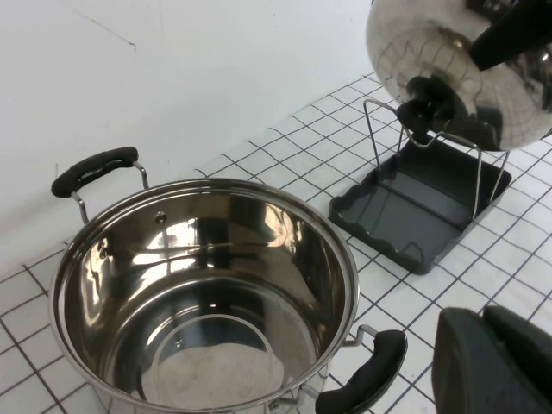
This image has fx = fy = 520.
1.3 meters — is the surface at x=210, y=81 closer than that to the camera?
Options: Yes | No
Yes
distance from camera to the surface at x=475, y=210?
Options: 0.65 meters | 1.42 meters
0.65 meters
depth from camera for the surface at x=277, y=248
Options: 1.16 meters | 0.75 meters | 0.49 meters
0.49 meters
What's the range from the camera to the surface at x=192, y=186?
Options: 0.26 meters | 0.47 meters | 1.53 meters | 0.85 meters
0.47 meters
